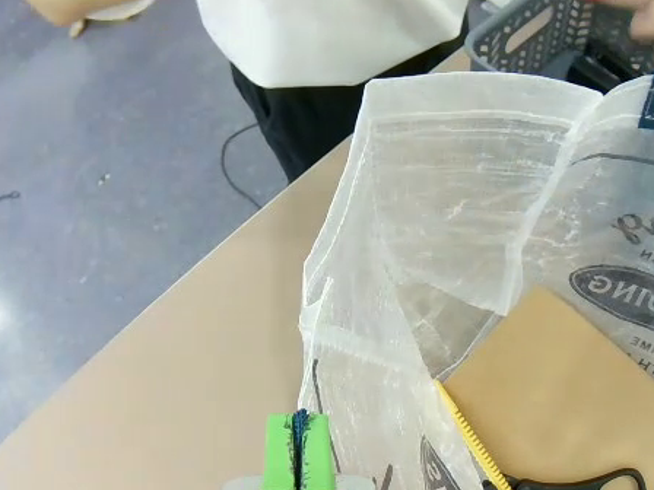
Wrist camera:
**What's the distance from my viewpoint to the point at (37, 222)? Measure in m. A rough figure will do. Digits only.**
1.6

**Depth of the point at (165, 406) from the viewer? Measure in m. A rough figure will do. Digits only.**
0.4

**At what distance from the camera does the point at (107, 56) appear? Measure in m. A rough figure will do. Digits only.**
1.9

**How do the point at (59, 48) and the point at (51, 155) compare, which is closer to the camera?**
point at (51, 155)

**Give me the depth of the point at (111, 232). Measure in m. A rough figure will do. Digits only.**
1.6

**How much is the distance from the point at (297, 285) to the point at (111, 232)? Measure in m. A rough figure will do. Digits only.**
1.3

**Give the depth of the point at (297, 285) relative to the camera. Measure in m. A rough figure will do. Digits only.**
0.4

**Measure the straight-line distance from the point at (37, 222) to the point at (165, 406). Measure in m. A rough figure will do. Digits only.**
1.5

